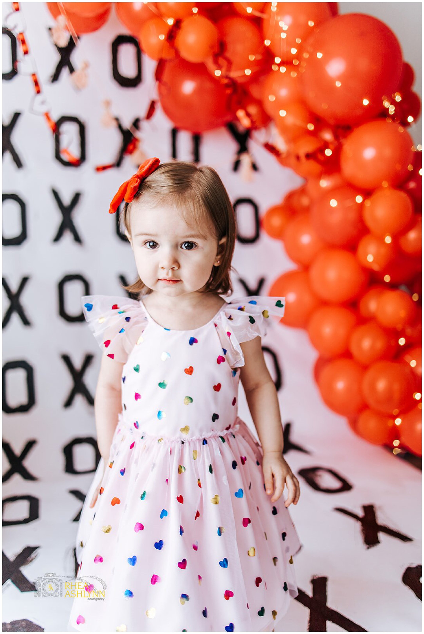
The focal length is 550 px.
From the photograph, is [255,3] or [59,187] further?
[59,187]

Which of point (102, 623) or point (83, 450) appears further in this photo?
point (83, 450)

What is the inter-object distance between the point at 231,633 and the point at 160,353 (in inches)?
19.3

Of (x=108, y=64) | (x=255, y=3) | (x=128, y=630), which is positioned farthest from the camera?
(x=108, y=64)

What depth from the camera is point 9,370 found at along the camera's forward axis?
5.72 feet

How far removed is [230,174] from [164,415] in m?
1.09

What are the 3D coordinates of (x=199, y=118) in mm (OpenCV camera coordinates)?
(-38, -592, 1651)

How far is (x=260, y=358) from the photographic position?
109 centimetres

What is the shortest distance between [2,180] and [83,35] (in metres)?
0.51

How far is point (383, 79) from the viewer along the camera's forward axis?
135cm

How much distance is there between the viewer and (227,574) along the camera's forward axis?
932 mm

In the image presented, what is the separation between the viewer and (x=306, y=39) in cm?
143

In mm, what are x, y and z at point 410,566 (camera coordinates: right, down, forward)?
(471, 591, 1311)

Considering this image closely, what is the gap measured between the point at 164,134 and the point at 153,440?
1.13 metres

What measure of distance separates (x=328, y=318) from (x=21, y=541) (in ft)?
3.38

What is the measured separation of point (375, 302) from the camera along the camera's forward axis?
1594 millimetres

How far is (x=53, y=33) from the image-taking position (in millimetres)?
1594

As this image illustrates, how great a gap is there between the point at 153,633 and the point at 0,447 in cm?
74

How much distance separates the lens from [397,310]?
5.02 ft

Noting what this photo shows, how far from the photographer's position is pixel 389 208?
1432 millimetres

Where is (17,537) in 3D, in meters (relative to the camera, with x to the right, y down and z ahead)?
(-0.49, 0.56, 1.40)

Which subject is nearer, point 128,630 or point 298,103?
point 128,630

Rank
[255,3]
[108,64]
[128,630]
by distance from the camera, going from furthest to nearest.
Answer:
[108,64]
[255,3]
[128,630]
